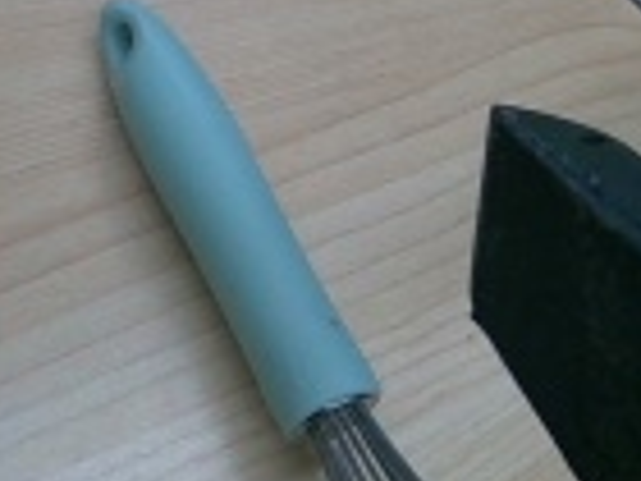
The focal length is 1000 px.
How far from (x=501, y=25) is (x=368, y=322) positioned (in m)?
0.12

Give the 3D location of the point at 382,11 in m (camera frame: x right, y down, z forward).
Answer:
(0.018, -0.069, 0.303)

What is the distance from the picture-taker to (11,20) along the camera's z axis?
0.858 ft

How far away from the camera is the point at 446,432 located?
23.9 centimetres

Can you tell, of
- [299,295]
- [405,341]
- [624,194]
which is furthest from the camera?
[405,341]

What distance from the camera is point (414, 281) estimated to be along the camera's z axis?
0.843ft

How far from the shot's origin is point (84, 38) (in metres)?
0.27

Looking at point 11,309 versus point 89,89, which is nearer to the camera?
point 11,309

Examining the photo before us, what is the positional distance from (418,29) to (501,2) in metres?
0.03

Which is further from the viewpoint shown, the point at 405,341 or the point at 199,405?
the point at 405,341

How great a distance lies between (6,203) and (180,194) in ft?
0.14

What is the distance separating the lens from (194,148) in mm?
232

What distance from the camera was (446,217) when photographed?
27.0 cm

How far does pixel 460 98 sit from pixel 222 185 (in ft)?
0.31

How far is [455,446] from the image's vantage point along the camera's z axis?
23.8 cm

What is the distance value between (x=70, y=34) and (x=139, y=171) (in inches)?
1.90

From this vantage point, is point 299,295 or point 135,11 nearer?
point 299,295

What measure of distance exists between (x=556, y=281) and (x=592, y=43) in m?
0.24

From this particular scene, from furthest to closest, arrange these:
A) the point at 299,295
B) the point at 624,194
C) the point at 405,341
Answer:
the point at 405,341 → the point at 299,295 → the point at 624,194

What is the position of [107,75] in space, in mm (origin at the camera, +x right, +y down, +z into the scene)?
(-57, -44, 260)

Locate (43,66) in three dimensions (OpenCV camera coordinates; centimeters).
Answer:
(-7.4, -4.6, 25.7)

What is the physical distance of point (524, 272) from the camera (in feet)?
0.32

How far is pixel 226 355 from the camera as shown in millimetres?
232
